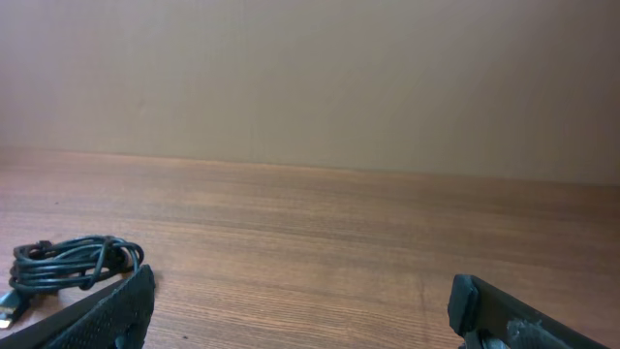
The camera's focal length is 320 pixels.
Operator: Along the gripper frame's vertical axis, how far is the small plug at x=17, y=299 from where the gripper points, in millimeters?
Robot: down 172 millimeters
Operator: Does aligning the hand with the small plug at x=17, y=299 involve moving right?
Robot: nope
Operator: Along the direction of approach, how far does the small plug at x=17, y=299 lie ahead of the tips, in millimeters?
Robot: 158 millimeters
